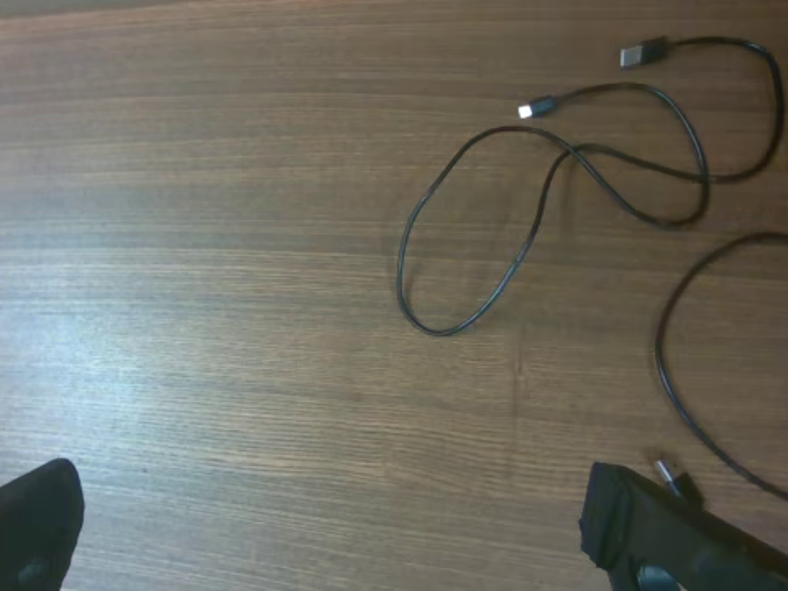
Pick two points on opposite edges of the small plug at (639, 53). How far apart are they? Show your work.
Physical span ≈ 3.4 cm
Endpoints: (620, 58), (668, 46)
Span in pixels = √((668 - 620)² + (58 - 46)²) = 49 px
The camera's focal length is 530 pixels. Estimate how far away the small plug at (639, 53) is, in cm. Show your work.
Distance from the camera = focal length × physical span / span in pixels = 530 × 3.4 / 49 = 36.8 cm
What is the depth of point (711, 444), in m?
0.302
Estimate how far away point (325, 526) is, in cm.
32.5
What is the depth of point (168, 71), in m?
0.449
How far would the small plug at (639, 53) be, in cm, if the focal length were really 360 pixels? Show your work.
Distance from the camera = focal length × physical span / span in pixels = 360 × 3.4 / 49 = 25.0 cm
